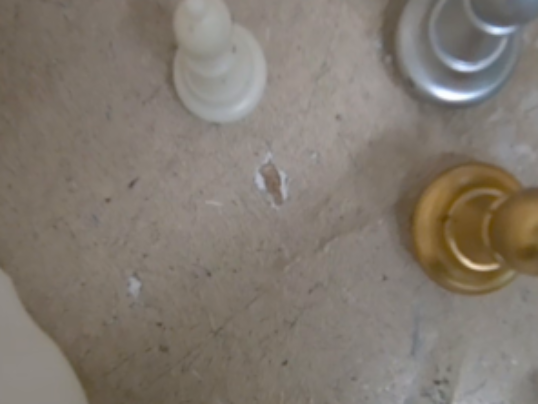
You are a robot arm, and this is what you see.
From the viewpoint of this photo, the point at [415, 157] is 11.7 cm away.
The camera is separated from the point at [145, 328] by 11.6 cm.
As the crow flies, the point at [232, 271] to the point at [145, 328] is 2.3 cm.
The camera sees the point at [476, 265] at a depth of 10.3 cm.
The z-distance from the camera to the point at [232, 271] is 11.7 cm.
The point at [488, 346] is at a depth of 11.4 cm.
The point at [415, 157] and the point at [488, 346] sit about 4.3 cm from each other.
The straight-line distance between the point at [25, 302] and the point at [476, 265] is 9.8 cm.
